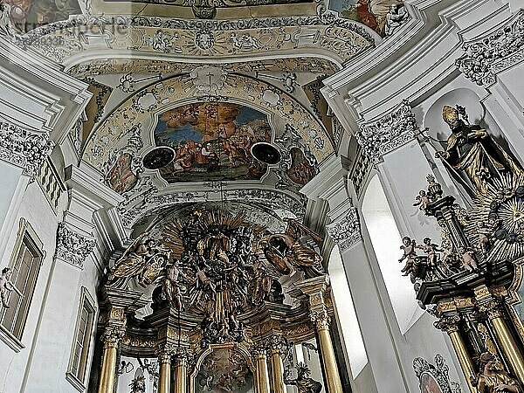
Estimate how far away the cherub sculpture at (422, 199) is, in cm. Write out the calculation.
Endpoints: (426, 191), (419, 209)
Actual span ≈ 23.5 cm
Span in pixels = √((426 - 419)² + (209 - 191)²) = 19 px
Focal length ≈ 480 px
Depth = focal length · actual span / span in pixels = 480 · 23.5 / 19 = 593.7 cm
